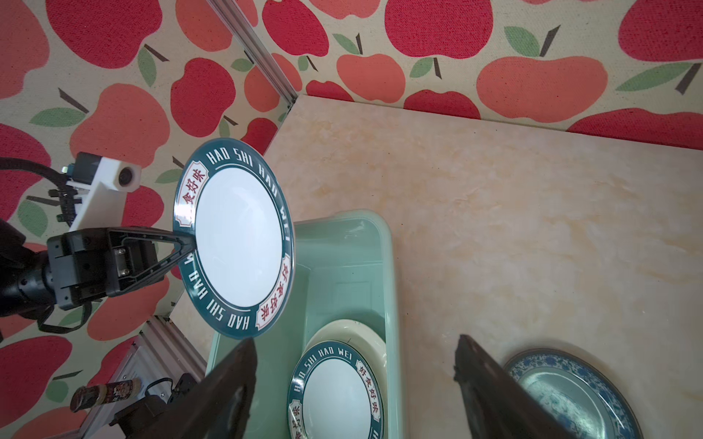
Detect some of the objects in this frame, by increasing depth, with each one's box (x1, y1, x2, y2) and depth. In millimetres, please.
- cream plate: [305, 319, 387, 401], 423 mm
- light green plastic bin: [207, 210, 405, 439], 513 mm

